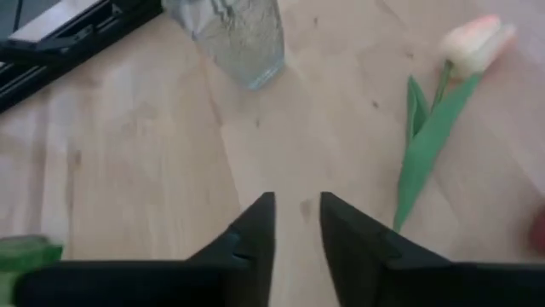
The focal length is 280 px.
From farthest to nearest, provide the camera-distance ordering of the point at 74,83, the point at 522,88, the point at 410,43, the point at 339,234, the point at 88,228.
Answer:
the point at 74,83, the point at 88,228, the point at 410,43, the point at 522,88, the point at 339,234

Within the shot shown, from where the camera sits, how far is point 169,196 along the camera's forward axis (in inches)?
10.02

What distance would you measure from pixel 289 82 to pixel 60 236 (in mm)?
284

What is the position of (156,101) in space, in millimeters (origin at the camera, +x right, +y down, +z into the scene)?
(-131, -59, 305)

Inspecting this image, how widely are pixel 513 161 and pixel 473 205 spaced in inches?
1.50

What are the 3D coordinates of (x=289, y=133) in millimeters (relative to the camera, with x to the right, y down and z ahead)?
(14, -18, 233)

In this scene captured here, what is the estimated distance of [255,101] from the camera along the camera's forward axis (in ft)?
0.84

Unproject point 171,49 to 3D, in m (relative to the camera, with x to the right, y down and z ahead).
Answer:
(-0.122, -0.126, 0.327)

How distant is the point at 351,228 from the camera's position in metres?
0.07

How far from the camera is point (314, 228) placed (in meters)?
0.20

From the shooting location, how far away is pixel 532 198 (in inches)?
6.38

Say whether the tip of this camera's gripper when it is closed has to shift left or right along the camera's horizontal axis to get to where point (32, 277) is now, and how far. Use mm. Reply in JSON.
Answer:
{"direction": "left", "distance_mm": 41}

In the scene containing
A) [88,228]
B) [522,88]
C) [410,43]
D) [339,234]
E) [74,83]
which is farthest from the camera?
[74,83]

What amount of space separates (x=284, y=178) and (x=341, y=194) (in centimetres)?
4.6

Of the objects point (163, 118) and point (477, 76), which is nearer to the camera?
point (477, 76)

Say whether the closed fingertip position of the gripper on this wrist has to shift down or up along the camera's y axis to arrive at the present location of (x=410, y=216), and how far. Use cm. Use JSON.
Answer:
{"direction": "down", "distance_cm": 2.2}

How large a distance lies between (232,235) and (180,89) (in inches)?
10.41

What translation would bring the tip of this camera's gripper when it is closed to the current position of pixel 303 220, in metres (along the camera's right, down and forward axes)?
(0.012, 0.030, 0.096)

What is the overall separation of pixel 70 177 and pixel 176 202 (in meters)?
0.16

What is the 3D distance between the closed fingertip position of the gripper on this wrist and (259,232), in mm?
42

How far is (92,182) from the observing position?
0.973ft

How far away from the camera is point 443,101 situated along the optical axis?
7.76 inches

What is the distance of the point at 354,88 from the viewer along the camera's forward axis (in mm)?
227

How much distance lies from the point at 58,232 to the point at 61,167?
3.11 inches

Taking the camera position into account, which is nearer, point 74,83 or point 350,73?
point 350,73

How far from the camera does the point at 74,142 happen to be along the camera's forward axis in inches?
13.05
